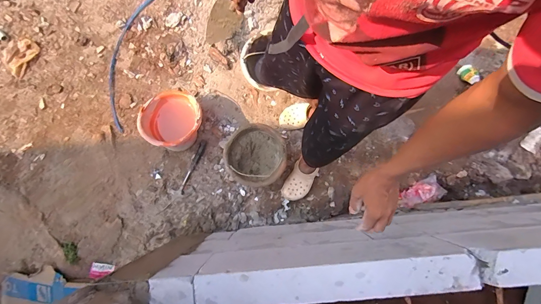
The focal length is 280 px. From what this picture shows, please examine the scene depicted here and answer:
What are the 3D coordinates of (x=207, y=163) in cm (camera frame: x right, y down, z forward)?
(-27.7, 5.0, 125.5)

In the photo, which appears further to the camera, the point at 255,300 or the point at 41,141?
the point at 41,141

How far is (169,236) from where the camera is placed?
3.674ft

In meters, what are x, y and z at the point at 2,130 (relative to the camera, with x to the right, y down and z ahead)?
(-1.173, -0.094, 1.246)

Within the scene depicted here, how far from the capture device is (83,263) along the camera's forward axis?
3.567 feet

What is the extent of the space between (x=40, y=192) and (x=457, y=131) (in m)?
1.467

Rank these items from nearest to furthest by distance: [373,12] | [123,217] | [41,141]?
1. [373,12]
2. [123,217]
3. [41,141]

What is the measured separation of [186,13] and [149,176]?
0.786 m

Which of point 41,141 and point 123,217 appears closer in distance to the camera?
point 123,217

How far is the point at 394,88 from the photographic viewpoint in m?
0.481

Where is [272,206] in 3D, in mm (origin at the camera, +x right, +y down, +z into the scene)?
(9, 242, 1236)

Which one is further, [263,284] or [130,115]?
[130,115]

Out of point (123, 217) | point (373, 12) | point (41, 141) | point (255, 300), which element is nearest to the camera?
point (373, 12)

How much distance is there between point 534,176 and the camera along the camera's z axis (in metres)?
1.217

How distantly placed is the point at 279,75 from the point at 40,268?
1.156m

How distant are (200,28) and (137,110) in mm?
480

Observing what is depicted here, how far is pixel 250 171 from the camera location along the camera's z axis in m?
1.185

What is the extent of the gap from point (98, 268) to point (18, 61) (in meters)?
1.008

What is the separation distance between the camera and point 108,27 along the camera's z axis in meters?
1.336

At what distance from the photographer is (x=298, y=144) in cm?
129.7

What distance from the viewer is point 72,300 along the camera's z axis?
54.6 cm

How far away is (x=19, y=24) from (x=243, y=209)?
4.385 ft

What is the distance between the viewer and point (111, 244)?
1148 millimetres
